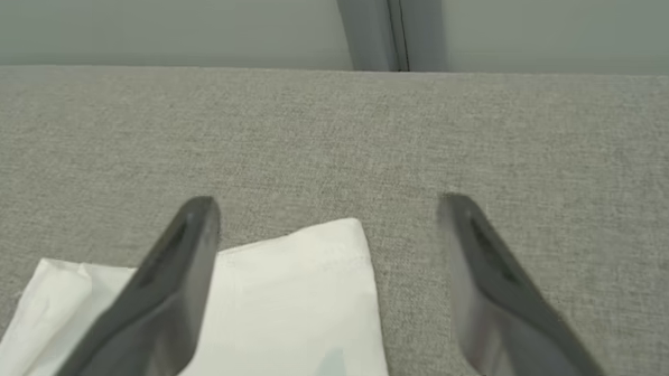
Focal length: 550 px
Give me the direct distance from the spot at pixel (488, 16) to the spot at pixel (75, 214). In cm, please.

About 42.2 centimetres apart.

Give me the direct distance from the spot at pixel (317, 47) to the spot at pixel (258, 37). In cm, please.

About 6.5 centimetres apart.

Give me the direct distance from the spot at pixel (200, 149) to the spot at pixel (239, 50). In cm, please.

About 39.1 centimetres apart.

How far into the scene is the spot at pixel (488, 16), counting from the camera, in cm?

About 51.4 centimetres.

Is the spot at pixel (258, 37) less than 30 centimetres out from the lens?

No.

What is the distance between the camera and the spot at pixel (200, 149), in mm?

Somewhere near 231 millimetres.

